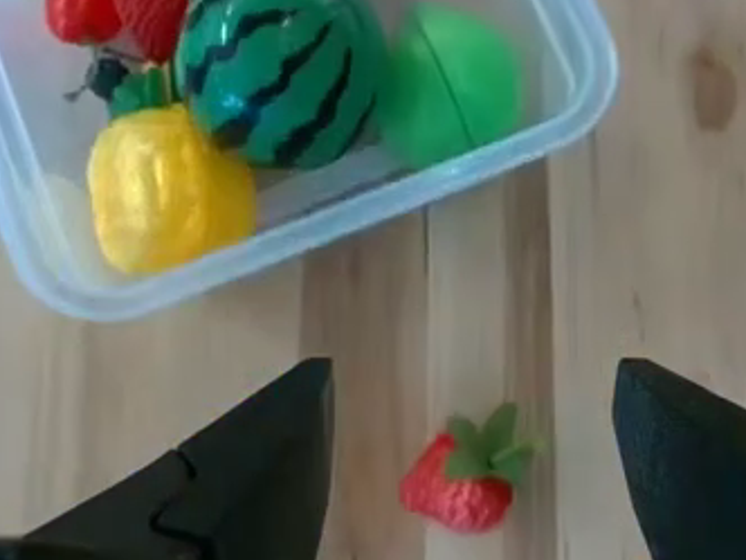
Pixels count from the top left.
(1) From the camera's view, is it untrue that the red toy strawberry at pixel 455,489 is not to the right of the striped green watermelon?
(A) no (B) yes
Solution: B
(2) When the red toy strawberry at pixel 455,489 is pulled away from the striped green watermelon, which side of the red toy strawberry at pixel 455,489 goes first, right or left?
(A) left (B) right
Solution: B
